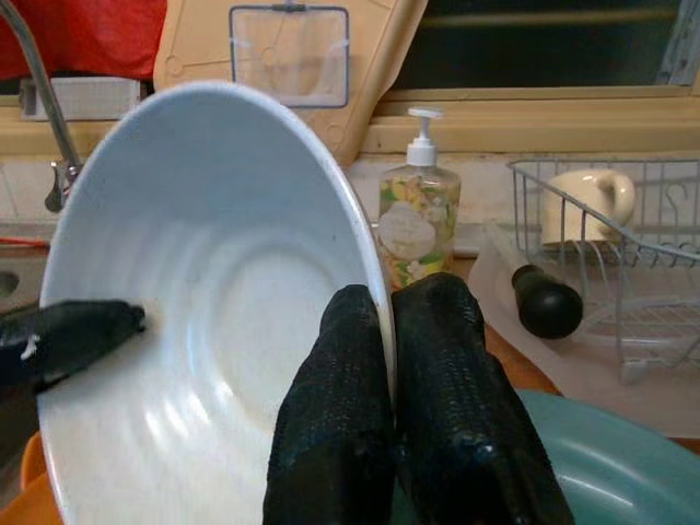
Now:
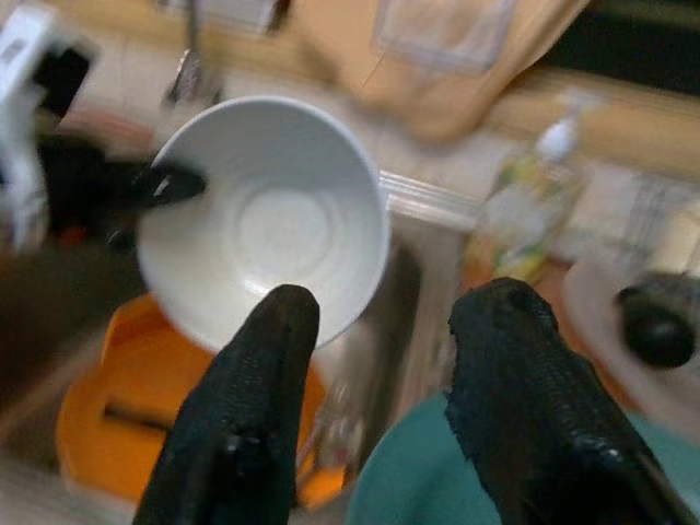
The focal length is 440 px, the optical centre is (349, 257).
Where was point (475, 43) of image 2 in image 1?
[328, 82]
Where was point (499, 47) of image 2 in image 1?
[353, 80]
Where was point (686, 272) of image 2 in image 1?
[569, 239]
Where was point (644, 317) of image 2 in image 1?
[532, 294]
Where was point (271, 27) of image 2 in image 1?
hidden
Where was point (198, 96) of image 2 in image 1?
hidden
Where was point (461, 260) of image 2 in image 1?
hidden
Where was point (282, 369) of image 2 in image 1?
on the gripper
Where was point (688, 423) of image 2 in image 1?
[591, 380]
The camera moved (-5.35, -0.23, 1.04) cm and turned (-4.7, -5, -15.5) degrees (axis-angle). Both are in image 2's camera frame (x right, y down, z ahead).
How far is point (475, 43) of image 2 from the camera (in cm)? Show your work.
In image 1: (328, 82)
Lens distortion: small
With the camera's turn undone = (328, 82) rotated by (4.7, 5, 15.5) degrees = (420, 44)
Disparity in x = 420 - 475 = -55 px
Pixels from centre = 420 - 349 = 71 px
Depth = (focal length * move right - pixels from centre * move ahead) / disparity = (440 * (-5.35) - 71 * 1.04) / (-55) = (-2354 - 73.84) / (-55) = -2427.84 / (-55) = 44.1 cm
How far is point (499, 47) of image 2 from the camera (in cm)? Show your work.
In image 1: (353, 80)
Lens distortion: small
With the camera's turn undone = (353, 80) rotated by (4.7, 5, 15.5) degrees = (446, 48)
Disparity in x = 446 - 499 = -53 px
Pixels from centre = 446 - 349 = 97 px
Depth = (focal length * move right - pixels from centre * move ahead) / disparity = (440 * (-5.35) - 97 * 1.04) / (-53) = (-2354 - 100.88) / (-53) = -2454.88 / (-53) = 46.3 cm
